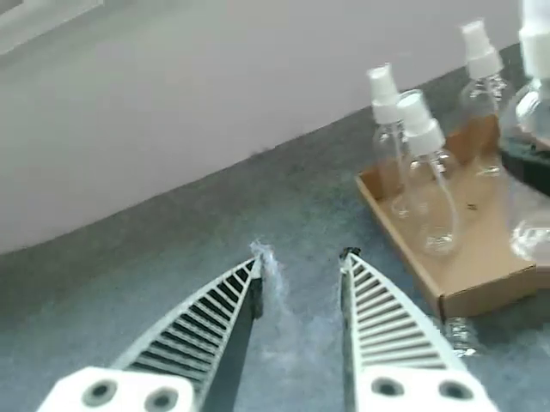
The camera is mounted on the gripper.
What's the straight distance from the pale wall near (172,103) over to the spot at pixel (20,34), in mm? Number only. 166
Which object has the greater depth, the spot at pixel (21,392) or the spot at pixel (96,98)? spot at pixel (96,98)
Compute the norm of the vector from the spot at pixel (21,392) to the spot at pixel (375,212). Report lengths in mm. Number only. 390
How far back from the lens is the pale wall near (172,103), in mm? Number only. 479
